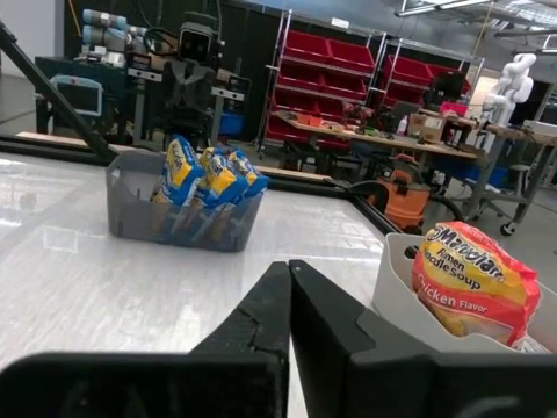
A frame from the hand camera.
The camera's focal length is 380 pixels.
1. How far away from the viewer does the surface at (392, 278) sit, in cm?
Roughly 39.3 centimeters from the viewpoint.
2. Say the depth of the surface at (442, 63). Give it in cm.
484.6 centimeters or so.
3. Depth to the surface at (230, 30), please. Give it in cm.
It's roughly 420.0 centimeters from the lens.
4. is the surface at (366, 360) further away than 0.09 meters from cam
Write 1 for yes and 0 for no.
0
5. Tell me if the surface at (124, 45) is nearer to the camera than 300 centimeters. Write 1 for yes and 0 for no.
1
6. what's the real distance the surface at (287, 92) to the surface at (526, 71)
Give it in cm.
I get 231.2 centimeters.
